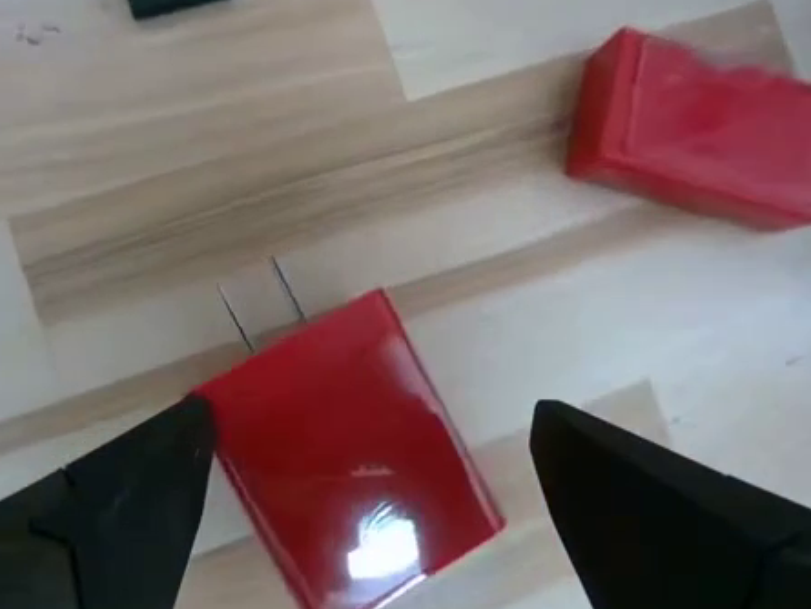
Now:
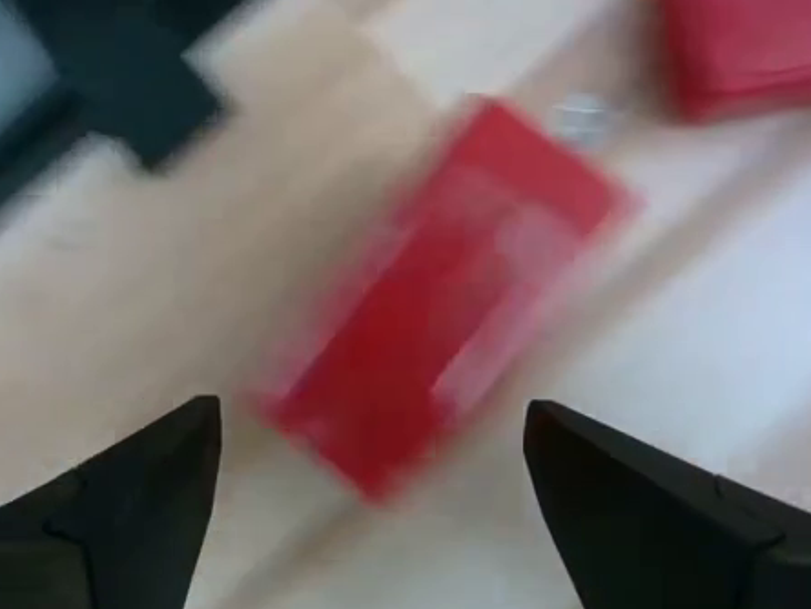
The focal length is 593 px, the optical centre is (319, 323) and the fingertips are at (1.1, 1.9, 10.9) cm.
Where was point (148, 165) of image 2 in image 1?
[138, 14]
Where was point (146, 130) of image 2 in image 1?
out of view
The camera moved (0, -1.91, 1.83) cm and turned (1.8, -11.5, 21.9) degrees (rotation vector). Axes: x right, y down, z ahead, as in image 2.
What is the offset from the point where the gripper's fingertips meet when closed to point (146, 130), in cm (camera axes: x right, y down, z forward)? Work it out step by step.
Match in image 1: out of view, so can't triangulate
Depth: about 13.0 cm
Right of the camera = (x - centre x) * depth / focal length = (146 - 319) * 13.0 / 593 = -3.8 cm
Down from the camera = (y - centre y) * depth / focal length = (130 - 323) * 13.0 / 593 = -4.2 cm
Offset = (right, down, depth) - fingertips = (-3.8, -4.2, 13.0) - (1.1, 1.9, 10.9) = (-4.9, -6.1, 2.1) cm
Between the fingers? no
